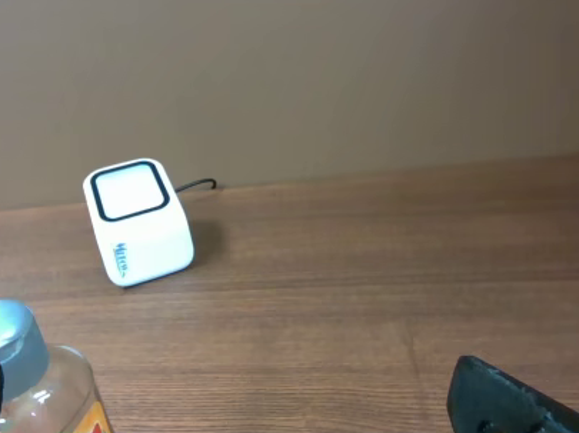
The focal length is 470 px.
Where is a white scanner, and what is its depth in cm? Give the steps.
Position in the image: (139, 222)
Edges: (94, 233), (182, 208)
Apparent size = sqrt((182 - 94)^2 + (233 - 208)^2) = 91 px
Real size: about 8.9 cm
Depth = focal length * real size / apparent size = 470 * 8.9 / 91 = 46.0 cm
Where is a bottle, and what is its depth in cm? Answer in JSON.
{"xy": [53, 430], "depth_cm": 16.9}
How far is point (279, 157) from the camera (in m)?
0.608
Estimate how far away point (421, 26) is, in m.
0.516
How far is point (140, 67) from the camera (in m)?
0.573
